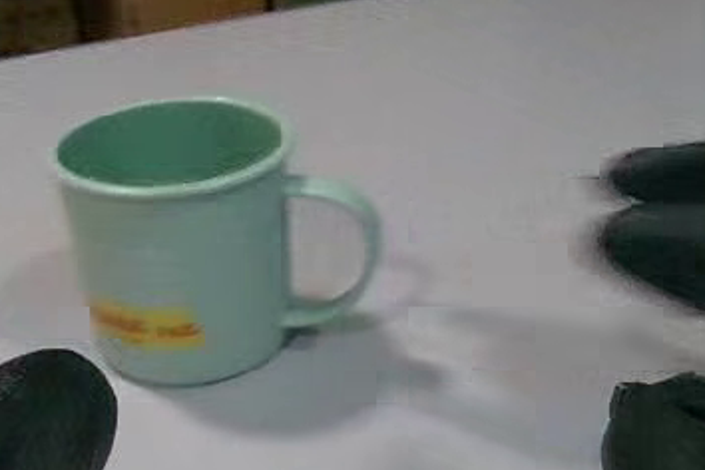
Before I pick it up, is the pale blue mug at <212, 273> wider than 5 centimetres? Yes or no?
yes

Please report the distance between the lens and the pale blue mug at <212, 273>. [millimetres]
It's about 259 millimetres away.

